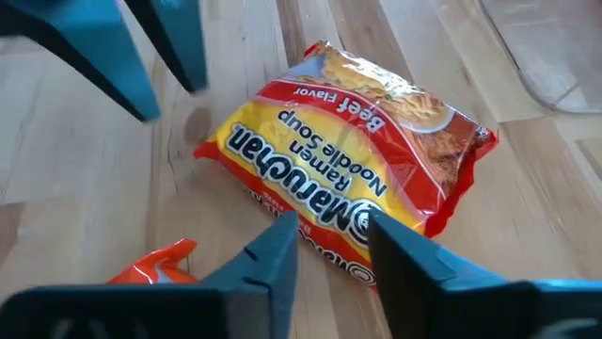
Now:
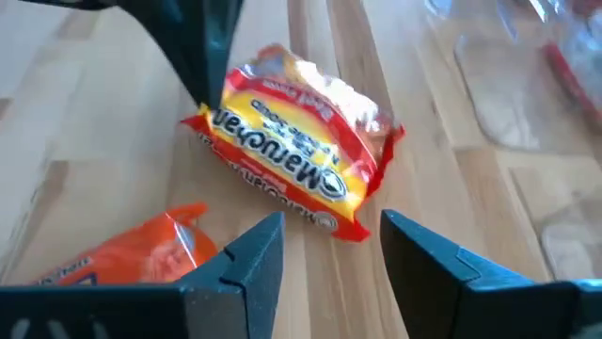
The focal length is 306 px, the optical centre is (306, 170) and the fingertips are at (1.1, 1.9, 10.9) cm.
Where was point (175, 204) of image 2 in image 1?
[158, 247]
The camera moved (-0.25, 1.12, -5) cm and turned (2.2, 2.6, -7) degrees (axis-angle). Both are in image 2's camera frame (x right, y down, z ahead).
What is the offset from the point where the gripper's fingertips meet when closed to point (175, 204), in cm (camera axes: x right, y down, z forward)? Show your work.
In image 1: (158, 247)
Lens distortion: small
Without the rotation = (158, 247) rotated by (-2.2, -2.6, 7) degrees = (130, 241)
Parallax in x = 130 − 175 = -45 px
Pixels from centre = 130 − 306 = -176 px
Depth = (focal length × move right − pixels from centre × move ahead) ÷ parallax = (306 × (-0.25) − (-176) × (-5)) ÷ (-45) = (-76.5 − 880) ÷ (-45) = -956.5 ÷ (-45) = 21.3 cm
Right of the camera = (x − centre x) × depth ÷ focal length = (175 − 306) × 21.3 ÷ 306 = -9.1 cm
Down from the camera = (y − centre y) × depth ÷ focal length = (204 − 170) × 21.3 ÷ 306 = 2.4 cm
From the fingertips = (right, down, depth) − fingertips = (-9.1, 2.4, 21.3) − (1.1, 1.9, 10.9) = (-10.2, 0.5, 10.4) cm
Between the fingers? no
